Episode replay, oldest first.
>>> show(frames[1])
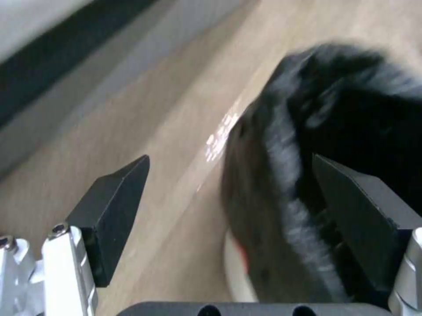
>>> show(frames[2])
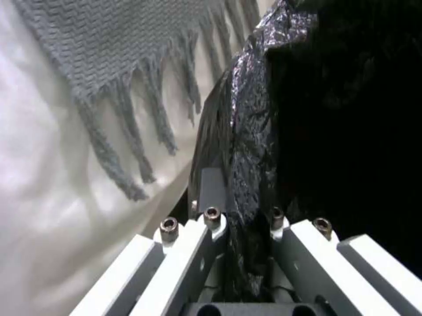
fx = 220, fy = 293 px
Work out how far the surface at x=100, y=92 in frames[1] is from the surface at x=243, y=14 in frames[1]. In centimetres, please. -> A straight line from the surface at x=100, y=92 in frames[1] to the surface at x=243, y=14 in frames[1] would be 48.6cm long.
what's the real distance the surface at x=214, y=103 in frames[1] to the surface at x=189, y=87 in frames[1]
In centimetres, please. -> Between the surface at x=214, y=103 in frames[1] and the surface at x=189, y=87 in frames[1], the distance is 6.9cm.
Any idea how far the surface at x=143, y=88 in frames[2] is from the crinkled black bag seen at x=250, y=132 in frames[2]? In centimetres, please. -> Taking depth into account, the surface at x=143, y=88 in frames[2] and the crinkled black bag seen at x=250, y=132 in frames[2] are 19.8cm apart.
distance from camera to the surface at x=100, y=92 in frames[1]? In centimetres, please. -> The distance from the camera to the surface at x=100, y=92 in frames[1] comes out to 45.2cm.
